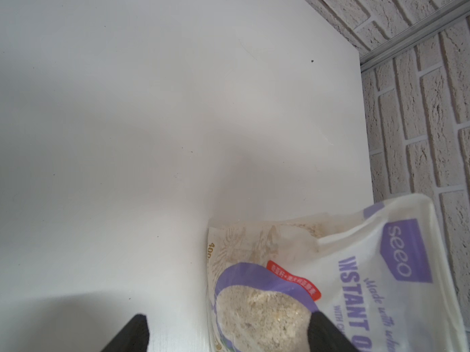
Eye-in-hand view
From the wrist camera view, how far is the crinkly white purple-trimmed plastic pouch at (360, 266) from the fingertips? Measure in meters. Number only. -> 0.099
